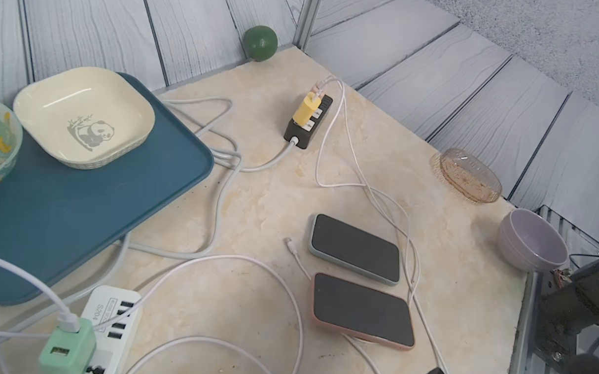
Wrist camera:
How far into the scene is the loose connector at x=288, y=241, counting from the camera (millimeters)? 464 millimeters
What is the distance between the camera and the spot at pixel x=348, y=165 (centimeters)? 62.3 centimeters
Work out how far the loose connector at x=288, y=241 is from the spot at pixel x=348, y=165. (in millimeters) 220 millimeters
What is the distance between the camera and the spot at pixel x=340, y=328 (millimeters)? 400 millimeters
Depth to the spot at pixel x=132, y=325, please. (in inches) 12.1 inches
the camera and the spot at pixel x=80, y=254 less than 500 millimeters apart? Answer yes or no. yes
